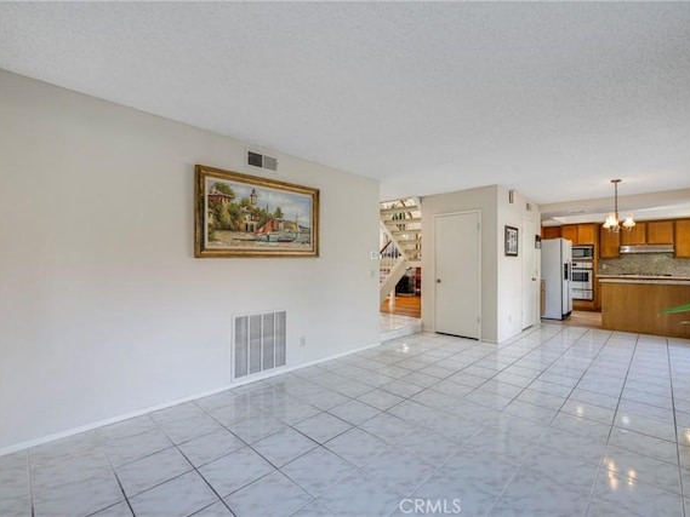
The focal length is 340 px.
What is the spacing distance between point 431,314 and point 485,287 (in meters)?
1.06

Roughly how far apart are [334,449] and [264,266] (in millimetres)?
1930

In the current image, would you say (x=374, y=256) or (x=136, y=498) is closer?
(x=136, y=498)

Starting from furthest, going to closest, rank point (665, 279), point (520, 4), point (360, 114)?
point (665, 279) > point (360, 114) > point (520, 4)

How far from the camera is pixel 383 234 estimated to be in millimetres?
8003

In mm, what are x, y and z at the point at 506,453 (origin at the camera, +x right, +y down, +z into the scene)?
(1028, 1244, 2143)

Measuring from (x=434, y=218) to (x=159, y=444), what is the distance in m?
4.88

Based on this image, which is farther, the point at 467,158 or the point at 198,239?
the point at 467,158

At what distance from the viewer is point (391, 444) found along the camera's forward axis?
224 cm

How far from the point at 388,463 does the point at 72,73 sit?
10.3 ft

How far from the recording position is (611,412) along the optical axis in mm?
2733

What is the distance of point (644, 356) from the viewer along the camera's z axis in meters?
4.38

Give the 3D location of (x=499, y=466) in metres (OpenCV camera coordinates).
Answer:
(0.92, 1.24, 2.01)

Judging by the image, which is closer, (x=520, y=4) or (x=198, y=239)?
(x=520, y=4)

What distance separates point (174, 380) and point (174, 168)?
1809mm

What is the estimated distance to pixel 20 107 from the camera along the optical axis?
220 cm

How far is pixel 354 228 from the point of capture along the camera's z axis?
4.55 meters

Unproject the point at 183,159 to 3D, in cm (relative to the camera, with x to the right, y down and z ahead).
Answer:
(-140, -87, 294)

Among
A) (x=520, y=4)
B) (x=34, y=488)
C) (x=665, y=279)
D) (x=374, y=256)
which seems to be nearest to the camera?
(x=520, y=4)

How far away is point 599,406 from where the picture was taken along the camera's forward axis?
2850 mm

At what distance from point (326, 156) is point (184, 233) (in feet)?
5.77

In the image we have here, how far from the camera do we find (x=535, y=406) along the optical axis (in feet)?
9.31

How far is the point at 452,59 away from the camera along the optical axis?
6.40 ft
